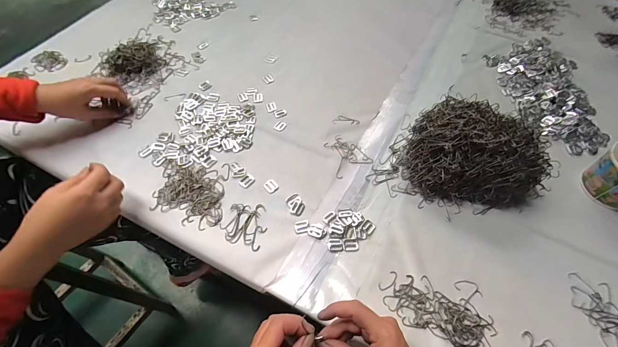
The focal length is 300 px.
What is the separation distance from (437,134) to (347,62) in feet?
0.990

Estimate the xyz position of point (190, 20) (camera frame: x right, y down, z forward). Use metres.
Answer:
(-0.278, -0.360, 0.722)

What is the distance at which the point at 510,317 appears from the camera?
15.06 inches

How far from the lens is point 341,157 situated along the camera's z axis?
0.513 metres

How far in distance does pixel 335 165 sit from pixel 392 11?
1.691 ft

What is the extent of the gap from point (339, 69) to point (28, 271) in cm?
59.0

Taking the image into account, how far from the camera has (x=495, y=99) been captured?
0.605 m

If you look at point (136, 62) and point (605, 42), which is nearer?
point (136, 62)

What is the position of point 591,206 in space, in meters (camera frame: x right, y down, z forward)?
(0.454, 0.052, 0.466)

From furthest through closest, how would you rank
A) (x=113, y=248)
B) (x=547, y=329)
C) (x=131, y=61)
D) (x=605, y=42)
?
(x=113, y=248), (x=605, y=42), (x=131, y=61), (x=547, y=329)

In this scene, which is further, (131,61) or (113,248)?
(113,248)

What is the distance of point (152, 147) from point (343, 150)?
1.076ft

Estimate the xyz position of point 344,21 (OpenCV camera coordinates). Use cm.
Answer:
(8.8, -37.8, 74.7)

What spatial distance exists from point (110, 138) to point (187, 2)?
1.371 feet

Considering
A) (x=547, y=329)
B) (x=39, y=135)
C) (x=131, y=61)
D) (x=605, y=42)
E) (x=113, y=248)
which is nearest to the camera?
(x=547, y=329)

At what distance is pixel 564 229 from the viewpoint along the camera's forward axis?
440 millimetres

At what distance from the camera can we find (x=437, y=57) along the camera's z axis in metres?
0.667

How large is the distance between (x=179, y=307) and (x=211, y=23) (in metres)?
0.982

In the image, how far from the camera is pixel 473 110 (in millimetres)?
446

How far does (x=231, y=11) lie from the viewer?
737 millimetres

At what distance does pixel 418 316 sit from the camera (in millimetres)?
383

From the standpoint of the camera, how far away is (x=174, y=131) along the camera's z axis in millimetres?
545

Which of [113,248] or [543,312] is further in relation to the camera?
[113,248]
